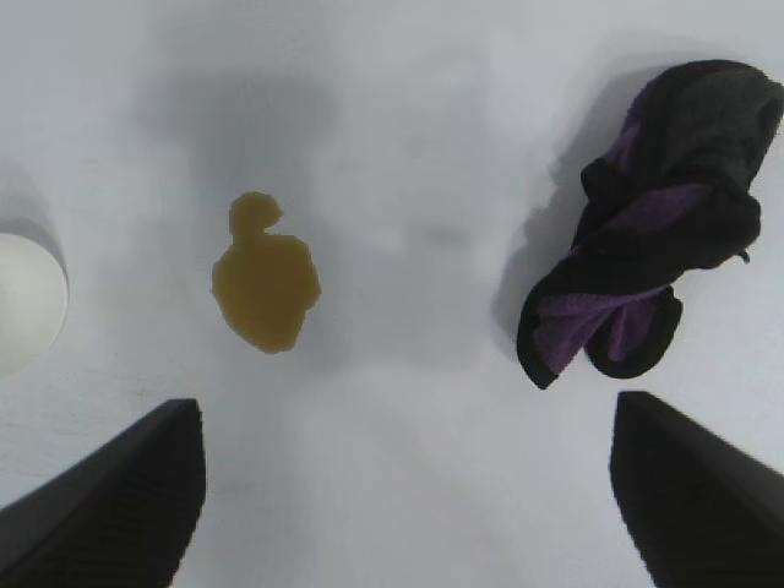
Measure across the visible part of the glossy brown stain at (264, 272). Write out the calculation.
Real size ≈ 5.7 cm
Edges: (220, 259), (320, 290)
Apparent size = √((320 − 220)² + (290 − 259)²) = 105 px
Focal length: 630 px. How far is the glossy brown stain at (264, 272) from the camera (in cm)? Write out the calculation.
Distance = focal length × real size / apparent size = 630 × 5.7 / 105 = 34.2 cm
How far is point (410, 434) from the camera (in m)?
0.30
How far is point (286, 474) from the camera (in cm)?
31.4
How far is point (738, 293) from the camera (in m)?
0.27
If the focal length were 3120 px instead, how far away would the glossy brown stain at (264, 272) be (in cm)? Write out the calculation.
Distance = focal length × real size / apparent size = 3120 × 5.7 / 105 = 169.4 cm
